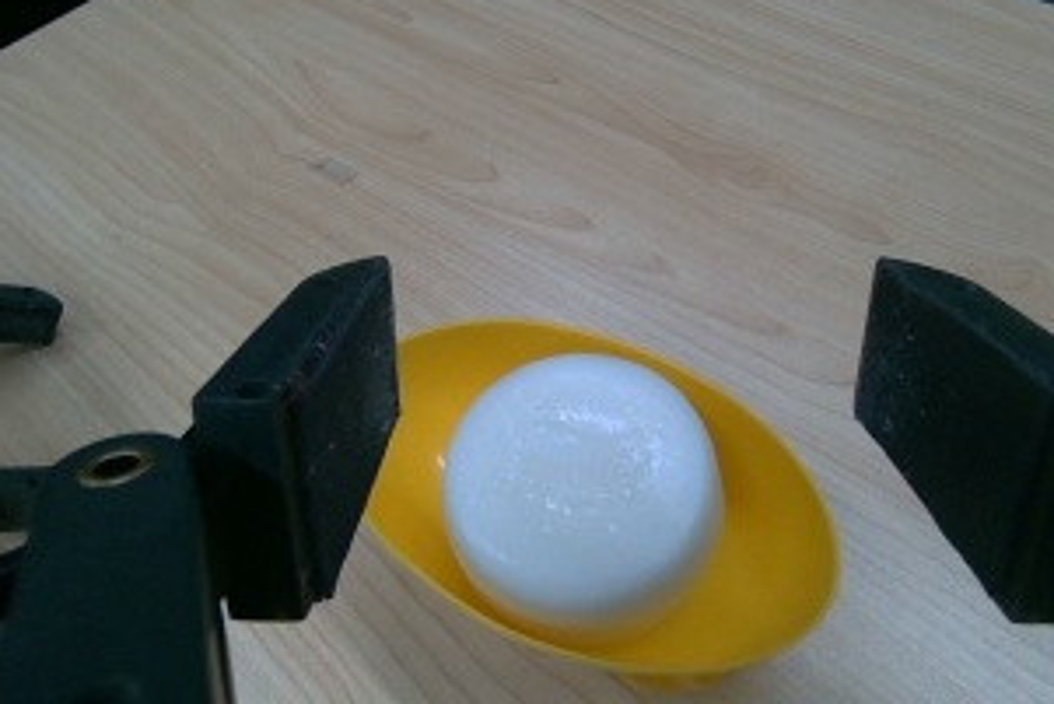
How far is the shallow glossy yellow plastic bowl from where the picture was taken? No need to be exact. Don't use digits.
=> Seventeen centimetres.
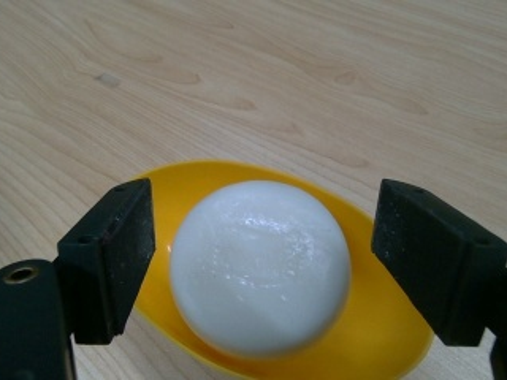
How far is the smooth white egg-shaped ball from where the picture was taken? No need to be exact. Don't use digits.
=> Twelve centimetres.
